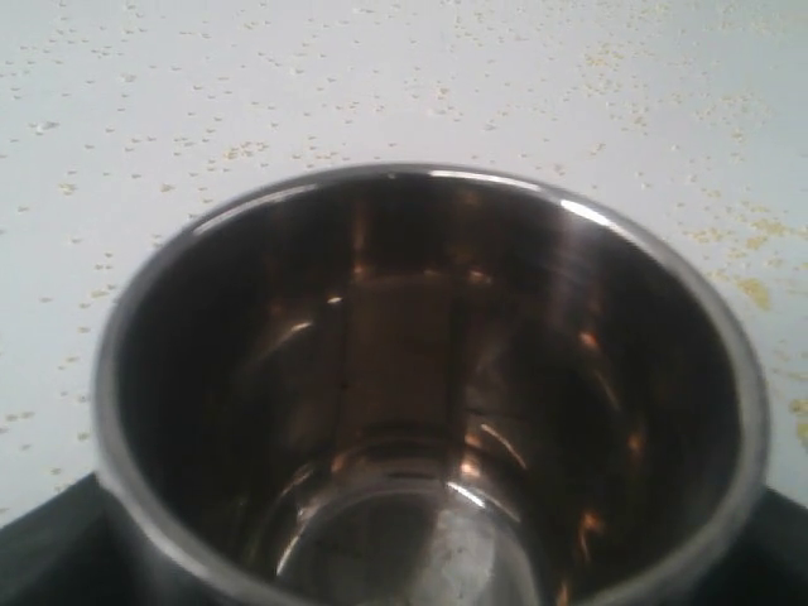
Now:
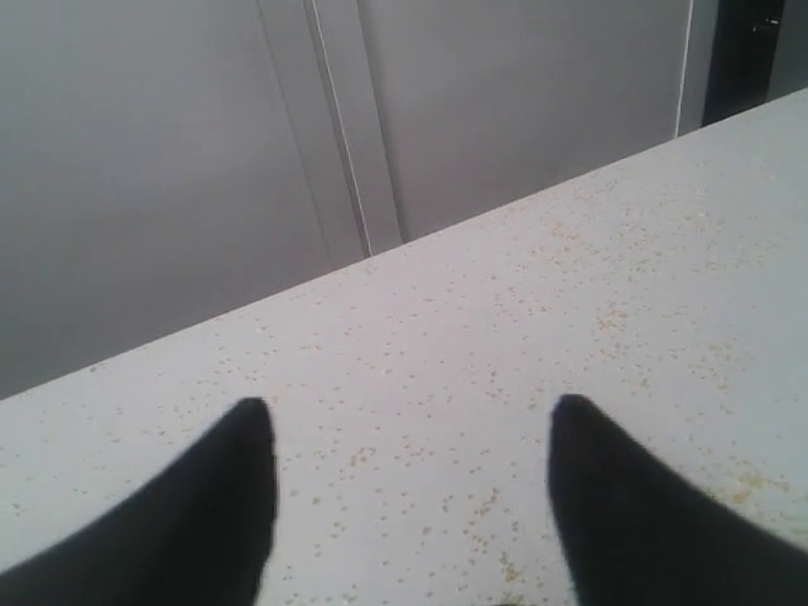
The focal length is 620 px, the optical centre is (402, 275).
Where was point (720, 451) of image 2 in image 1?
[730, 195]
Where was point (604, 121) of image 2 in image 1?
out of view
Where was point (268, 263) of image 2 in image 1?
hidden
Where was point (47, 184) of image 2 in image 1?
out of view
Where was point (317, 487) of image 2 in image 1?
[175, 174]
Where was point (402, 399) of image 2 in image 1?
[315, 100]
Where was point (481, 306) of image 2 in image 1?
[438, 25]
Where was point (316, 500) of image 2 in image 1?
[170, 186]
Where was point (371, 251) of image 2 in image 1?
hidden
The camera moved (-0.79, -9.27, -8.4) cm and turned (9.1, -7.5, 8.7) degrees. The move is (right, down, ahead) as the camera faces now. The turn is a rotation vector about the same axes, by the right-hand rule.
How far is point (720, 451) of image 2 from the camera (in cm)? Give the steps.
In image 1: (730, 195)
Lens distortion: small
Without the rotation = (730, 195) rotated by (-9.1, 7.5, -8.7) degrees = (826, 233)
Shift in y = 233 - 451 = -218 px
Pixels from centre = 233 - 275 = -42 px
Depth = (focal length * move down - pixels from centre * move ahead) / shift = (620 * (-9.27) - (-42) * (-8.4)) / (-218) = (-5747.4 - 352.8) / (-218) = -6100.2 / (-218) = 28.0 cm
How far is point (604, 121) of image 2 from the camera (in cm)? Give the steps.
In image 1: out of view, so can't triangulate
Depth ~ 101.2 cm
